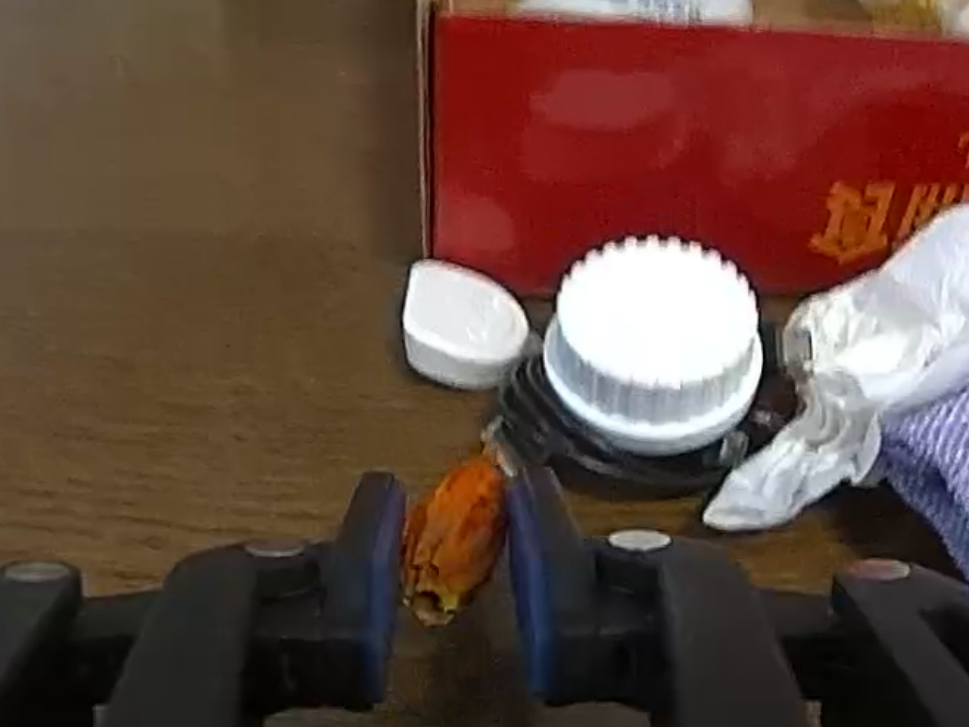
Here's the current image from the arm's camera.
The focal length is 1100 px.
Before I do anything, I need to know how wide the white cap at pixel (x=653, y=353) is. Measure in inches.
1.5 inches

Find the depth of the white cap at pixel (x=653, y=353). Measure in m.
Looks like 0.189 metres.

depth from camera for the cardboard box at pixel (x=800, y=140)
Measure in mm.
The camera is 225 millimetres from the cardboard box at pixel (x=800, y=140).

